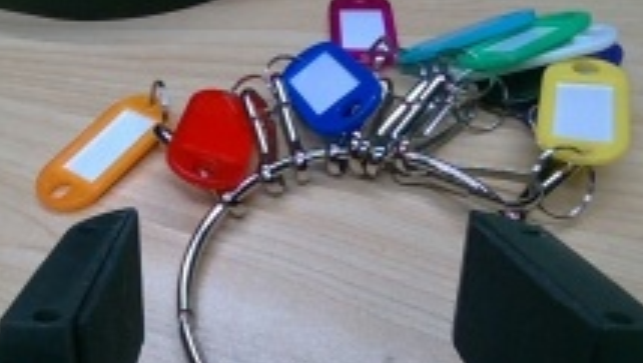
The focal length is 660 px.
Of point (533, 277) and point (55, 109), the one farther from the camera is point (55, 109).
Judging by eye, point (512, 190) is 176 millimetres from the camera.
Of point (569, 271) and point (19, 166), the one farther from the camera is point (19, 166).
In this image, the depth of point (419, 73) is roughly 208 millimetres.
